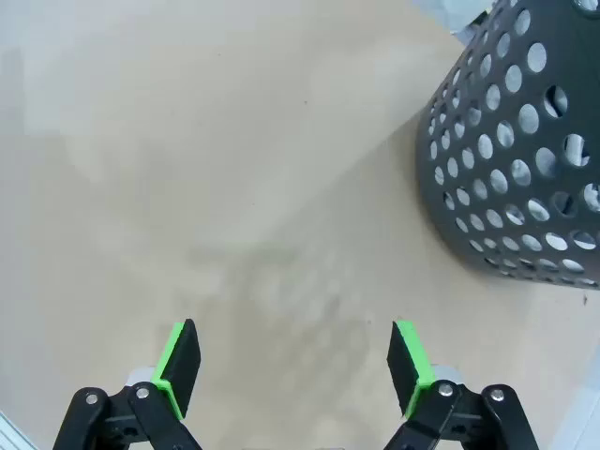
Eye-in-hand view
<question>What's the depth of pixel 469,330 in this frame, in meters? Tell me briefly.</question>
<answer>That's 0.27 metres.</answer>
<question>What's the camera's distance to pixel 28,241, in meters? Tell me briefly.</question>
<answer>Its depth is about 0.21 metres.</answer>
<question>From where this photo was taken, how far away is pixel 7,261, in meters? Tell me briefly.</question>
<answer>0.20 metres.</answer>
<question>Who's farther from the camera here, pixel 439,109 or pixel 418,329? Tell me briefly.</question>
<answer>Probably pixel 418,329.</answer>
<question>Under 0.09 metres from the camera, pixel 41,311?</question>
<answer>nope</answer>
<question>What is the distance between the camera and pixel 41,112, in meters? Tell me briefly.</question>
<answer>I'd estimate 0.22 metres.</answer>
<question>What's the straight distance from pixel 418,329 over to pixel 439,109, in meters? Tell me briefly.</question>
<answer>Straight line: 0.17 metres.</answer>
